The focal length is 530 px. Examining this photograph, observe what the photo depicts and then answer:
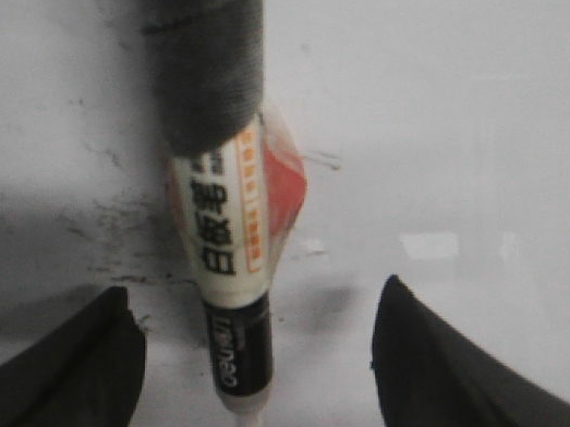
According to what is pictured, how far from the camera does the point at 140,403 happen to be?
161 millimetres

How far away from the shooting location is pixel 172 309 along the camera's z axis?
14.2 cm

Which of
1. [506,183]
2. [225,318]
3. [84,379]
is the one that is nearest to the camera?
[84,379]

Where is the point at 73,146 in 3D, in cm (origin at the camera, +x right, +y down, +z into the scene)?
(-4.5, -1.4, 11.3)

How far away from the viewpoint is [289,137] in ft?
0.378

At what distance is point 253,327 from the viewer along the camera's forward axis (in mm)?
110

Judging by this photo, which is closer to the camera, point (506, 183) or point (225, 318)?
point (225, 318)

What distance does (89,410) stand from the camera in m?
0.090

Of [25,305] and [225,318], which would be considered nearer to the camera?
[225,318]

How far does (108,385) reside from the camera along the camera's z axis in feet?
0.321

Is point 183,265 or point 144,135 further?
point 183,265

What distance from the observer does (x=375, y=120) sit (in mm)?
116

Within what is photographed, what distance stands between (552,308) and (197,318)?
99 mm

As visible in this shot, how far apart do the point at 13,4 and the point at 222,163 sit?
5.0 cm

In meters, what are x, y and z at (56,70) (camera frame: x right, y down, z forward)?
(-0.045, -0.028, 0.103)

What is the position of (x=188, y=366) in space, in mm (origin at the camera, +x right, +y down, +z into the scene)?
(-28, 44, 154)

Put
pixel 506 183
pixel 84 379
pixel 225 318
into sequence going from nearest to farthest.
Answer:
1. pixel 84 379
2. pixel 225 318
3. pixel 506 183

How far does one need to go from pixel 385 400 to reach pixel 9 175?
0.307 feet

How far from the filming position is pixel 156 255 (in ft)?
0.430

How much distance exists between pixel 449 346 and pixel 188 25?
6.6cm

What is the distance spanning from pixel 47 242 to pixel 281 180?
0.061 meters

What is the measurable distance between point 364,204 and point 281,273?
0.028 m

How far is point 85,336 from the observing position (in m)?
0.092
